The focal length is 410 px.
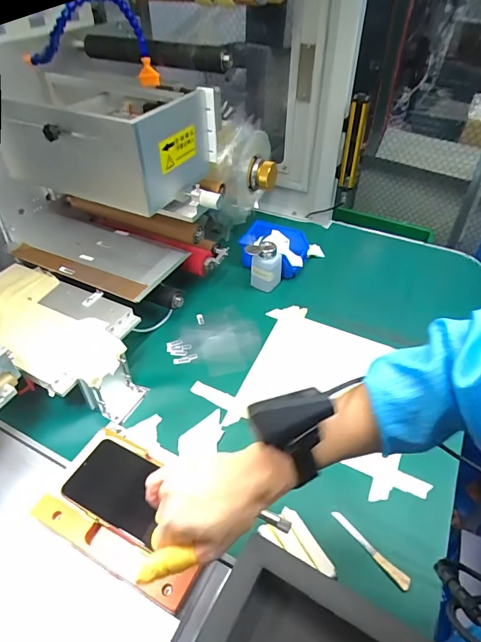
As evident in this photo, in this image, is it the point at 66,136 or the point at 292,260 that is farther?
the point at 292,260

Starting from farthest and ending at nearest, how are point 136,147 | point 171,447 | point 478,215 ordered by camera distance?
point 478,215 → point 171,447 → point 136,147

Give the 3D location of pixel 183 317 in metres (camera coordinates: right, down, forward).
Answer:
(-0.111, -0.006, 0.794)

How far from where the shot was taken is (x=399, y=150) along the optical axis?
1119mm

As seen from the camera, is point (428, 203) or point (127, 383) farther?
point (428, 203)

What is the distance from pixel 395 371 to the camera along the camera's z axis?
34.8cm

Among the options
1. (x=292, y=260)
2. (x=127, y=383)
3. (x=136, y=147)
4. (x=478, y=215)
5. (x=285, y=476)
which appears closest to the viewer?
(x=285, y=476)

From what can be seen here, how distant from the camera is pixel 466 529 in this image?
104.3 cm

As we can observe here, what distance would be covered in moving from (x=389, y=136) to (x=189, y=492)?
1.084 meters

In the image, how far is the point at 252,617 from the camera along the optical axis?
301 millimetres

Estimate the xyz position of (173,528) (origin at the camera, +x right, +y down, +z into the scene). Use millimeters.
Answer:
(-51, 157, 308)

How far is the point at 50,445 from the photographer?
22.74 inches

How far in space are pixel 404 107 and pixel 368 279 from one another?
0.599 m

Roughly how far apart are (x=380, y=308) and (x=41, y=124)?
0.705 m

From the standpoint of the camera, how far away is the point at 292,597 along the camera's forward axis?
1.019 ft

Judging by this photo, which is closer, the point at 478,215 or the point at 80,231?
the point at 80,231

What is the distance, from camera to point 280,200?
1.070 meters

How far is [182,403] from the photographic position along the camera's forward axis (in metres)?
0.668

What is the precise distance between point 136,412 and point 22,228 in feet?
1.343

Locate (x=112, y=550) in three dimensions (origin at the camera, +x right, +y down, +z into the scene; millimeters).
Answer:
(-126, 225, 399)

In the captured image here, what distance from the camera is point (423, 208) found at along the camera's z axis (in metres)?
1.205

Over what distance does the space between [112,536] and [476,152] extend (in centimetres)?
117.9

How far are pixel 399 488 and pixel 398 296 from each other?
17.83 inches
